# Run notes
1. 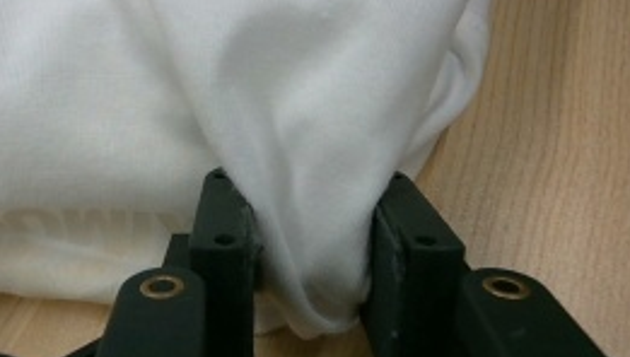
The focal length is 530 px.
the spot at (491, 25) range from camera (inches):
5.7
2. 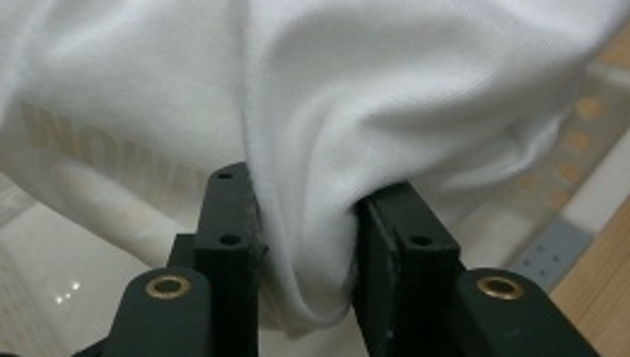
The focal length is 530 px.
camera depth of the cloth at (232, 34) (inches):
3.9
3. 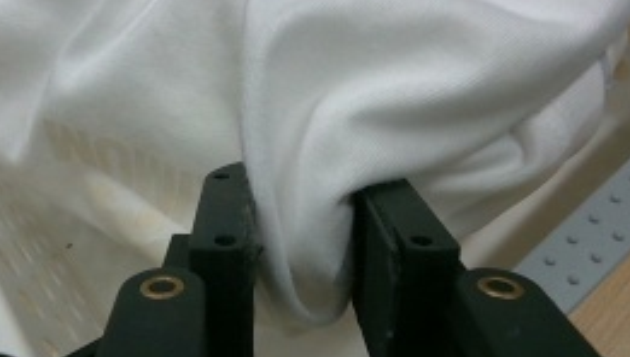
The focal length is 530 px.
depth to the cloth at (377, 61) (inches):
3.3
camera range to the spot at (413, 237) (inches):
2.9
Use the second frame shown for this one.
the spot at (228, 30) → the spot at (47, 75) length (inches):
1.5
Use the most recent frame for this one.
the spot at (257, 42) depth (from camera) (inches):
3.4
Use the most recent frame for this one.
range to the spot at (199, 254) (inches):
2.8
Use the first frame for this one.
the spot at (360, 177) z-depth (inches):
3.3
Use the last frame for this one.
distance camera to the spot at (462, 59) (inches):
3.2
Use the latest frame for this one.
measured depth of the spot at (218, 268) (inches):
2.8
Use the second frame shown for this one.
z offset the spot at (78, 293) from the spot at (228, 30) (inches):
5.8
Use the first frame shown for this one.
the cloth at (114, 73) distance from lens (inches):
3.6
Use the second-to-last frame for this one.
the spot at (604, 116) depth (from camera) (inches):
7.5
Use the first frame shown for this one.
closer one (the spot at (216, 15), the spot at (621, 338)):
spot at (216, 15)
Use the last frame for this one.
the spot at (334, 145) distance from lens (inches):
3.2
